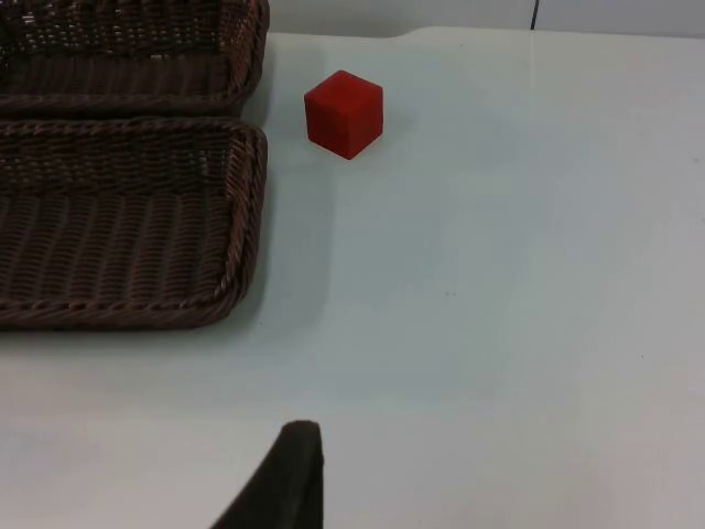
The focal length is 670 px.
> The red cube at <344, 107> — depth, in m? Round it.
The camera is separated from the red cube at <344, 107> by 0.56 m.
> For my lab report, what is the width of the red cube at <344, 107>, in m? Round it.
Edge to edge, the red cube at <344, 107> spans 0.08 m.
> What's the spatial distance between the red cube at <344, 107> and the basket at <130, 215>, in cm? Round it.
From the red cube at <344, 107> to the basket at <130, 215> it is 20 cm.
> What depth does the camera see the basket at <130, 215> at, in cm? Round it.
From the viewpoint of this photo, the basket at <130, 215> is 54 cm away.
